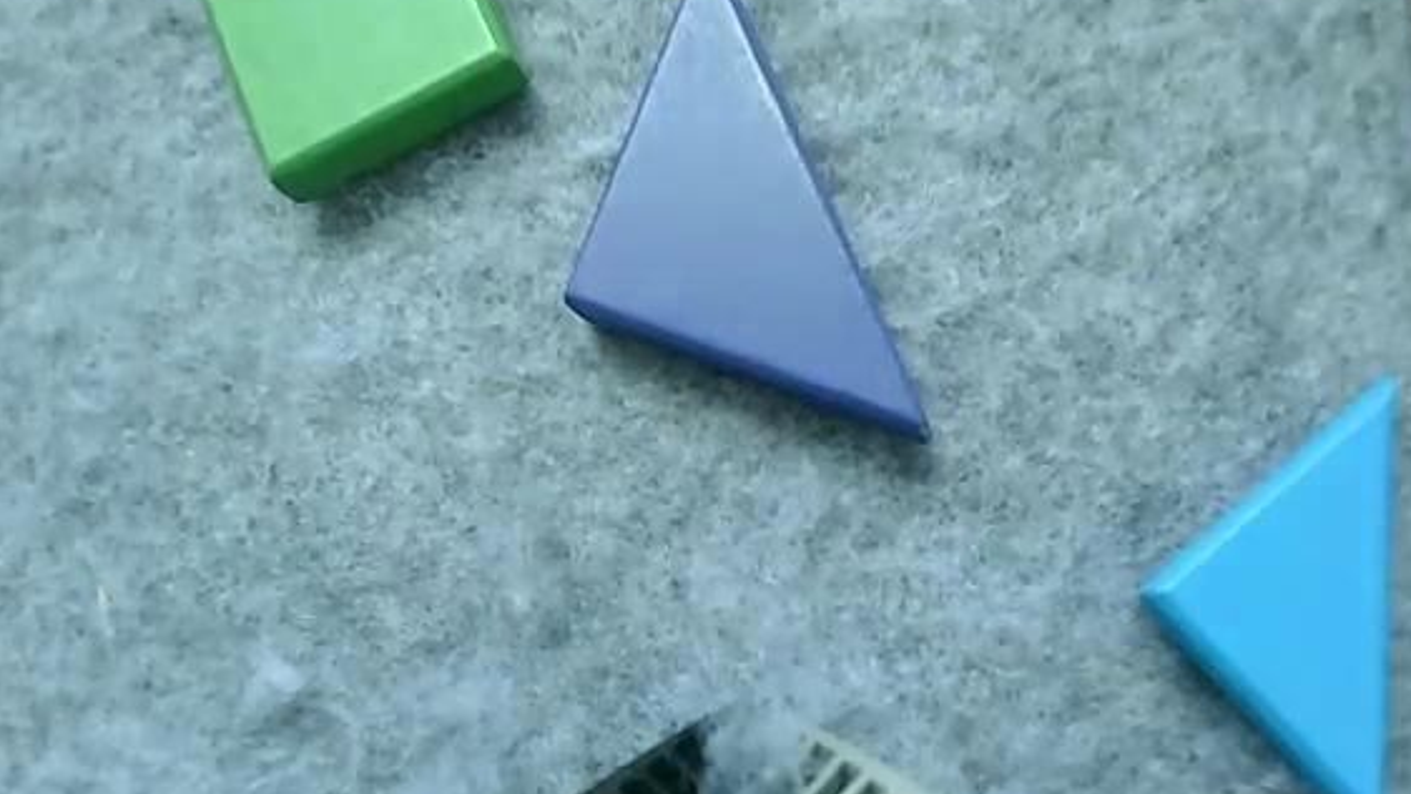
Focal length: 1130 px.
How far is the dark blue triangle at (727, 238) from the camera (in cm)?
13.0
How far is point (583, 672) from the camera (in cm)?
13.8
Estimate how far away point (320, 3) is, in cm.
14.3
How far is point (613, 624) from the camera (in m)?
0.14
